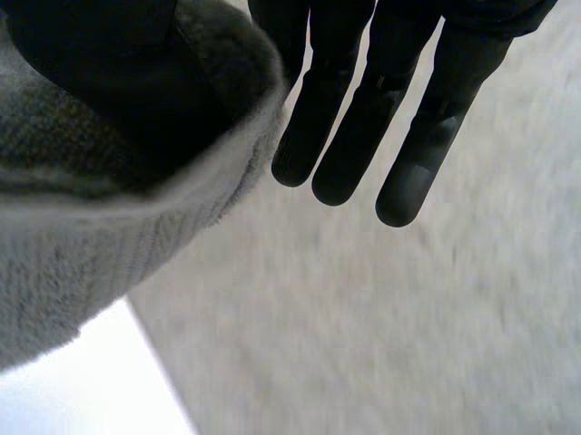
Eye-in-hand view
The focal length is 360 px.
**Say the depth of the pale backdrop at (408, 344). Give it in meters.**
0.645 m from the camera.

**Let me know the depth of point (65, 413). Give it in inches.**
Close to 18.0 in.

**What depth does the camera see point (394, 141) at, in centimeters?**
About 69.1 cm from the camera.

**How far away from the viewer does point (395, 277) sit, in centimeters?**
Its depth is about 66.2 cm.

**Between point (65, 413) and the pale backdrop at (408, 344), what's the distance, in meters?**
Just about 0.541 m.

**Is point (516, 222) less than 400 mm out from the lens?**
No.

